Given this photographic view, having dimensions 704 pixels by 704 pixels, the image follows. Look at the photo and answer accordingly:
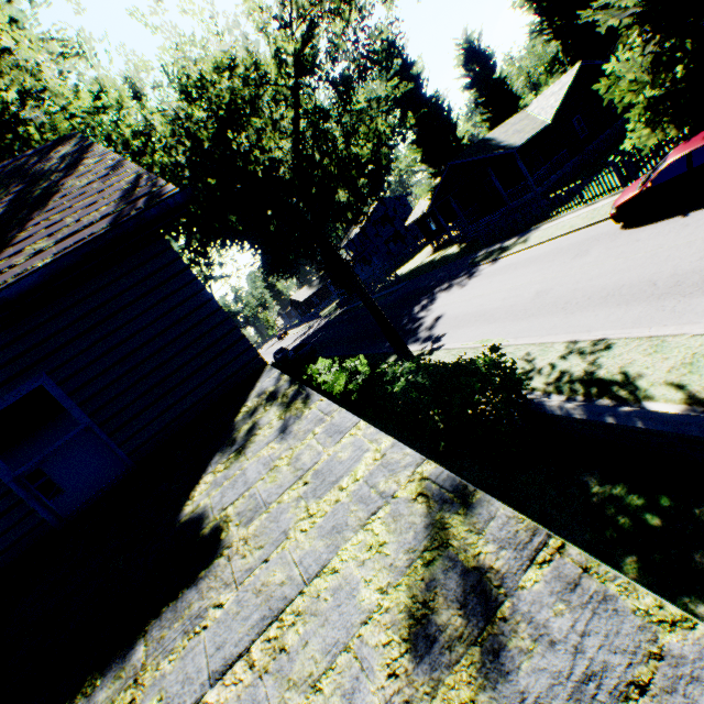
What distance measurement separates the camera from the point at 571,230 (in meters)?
16.4

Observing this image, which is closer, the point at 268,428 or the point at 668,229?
the point at 268,428

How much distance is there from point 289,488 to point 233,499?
579 mm

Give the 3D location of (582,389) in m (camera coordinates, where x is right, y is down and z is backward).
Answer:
(4.75, 0.78, -7.26)

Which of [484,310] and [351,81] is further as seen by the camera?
[484,310]

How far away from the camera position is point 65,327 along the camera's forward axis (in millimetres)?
4242

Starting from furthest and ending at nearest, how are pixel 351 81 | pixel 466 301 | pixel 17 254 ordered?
pixel 466 301 > pixel 351 81 > pixel 17 254

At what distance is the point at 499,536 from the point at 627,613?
45 centimetres

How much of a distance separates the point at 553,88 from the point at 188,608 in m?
39.7

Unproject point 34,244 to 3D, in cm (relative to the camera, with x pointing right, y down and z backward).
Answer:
(-400, -135, -443)

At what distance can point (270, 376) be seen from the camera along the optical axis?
4633 millimetres

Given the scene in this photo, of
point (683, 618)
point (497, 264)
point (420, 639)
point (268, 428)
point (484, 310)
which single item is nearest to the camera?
point (683, 618)

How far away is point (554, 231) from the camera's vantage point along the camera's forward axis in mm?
17906

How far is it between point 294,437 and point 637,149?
911 inches

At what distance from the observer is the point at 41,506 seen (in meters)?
4.11

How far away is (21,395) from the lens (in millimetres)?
4066

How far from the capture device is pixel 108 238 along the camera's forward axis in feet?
13.3

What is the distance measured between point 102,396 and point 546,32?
47765 mm

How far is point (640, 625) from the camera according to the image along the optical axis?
1062mm

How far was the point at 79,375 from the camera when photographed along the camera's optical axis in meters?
4.28

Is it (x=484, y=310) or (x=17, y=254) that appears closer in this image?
(x=17, y=254)

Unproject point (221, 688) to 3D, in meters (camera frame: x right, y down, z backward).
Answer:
(-0.59, 1.51, -1.58)

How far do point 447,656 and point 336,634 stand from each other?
1.64ft
